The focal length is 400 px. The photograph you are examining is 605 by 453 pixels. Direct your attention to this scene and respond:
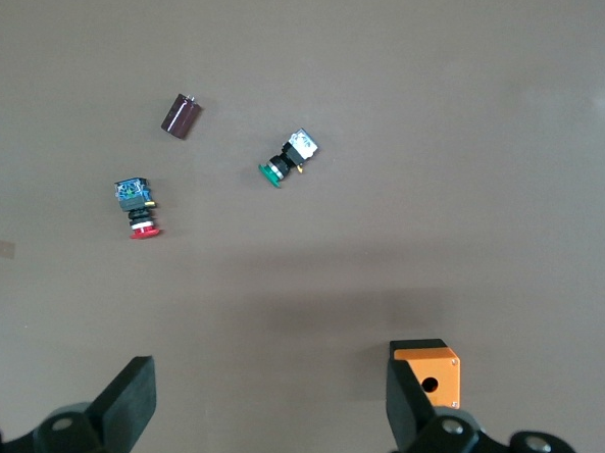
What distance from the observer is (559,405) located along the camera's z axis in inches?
22.76

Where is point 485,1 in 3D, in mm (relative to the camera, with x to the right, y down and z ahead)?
(239, -294, 510)

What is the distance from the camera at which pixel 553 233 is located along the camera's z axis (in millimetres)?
547

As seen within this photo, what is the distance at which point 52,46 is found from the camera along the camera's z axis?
0.519 metres

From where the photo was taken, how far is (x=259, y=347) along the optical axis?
56.9 centimetres

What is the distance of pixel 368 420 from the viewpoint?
583 millimetres

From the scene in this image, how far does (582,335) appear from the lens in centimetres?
56.5

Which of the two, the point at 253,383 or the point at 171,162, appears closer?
the point at 171,162

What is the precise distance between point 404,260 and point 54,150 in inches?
19.97

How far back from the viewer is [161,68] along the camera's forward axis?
52.2 centimetres

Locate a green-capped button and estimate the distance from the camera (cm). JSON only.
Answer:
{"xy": [289, 159], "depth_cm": 51.3}

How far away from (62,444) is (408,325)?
1.700ft

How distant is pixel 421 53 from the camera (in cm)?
51.8

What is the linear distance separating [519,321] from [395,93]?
0.368m

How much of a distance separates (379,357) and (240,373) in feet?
0.665

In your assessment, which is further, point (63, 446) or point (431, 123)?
point (431, 123)

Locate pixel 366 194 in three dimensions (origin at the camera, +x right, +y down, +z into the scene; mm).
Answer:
(88, -44, 541)

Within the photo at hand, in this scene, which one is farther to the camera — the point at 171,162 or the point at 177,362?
the point at 177,362

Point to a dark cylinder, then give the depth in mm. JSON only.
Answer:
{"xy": [182, 116], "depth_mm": 508}
